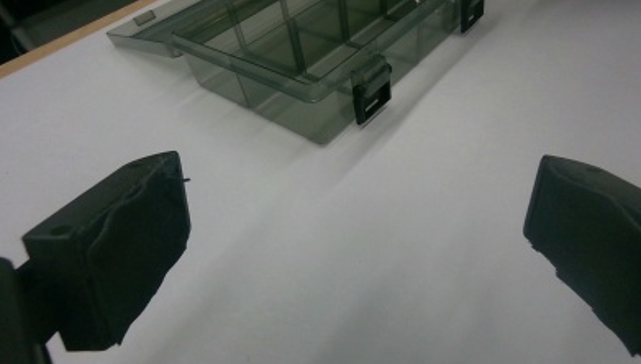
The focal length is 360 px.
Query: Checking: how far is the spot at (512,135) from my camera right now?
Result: 181 mm
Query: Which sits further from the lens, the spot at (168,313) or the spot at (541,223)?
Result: the spot at (168,313)
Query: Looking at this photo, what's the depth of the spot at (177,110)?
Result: 246 mm
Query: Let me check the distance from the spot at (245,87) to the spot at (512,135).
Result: 153 mm
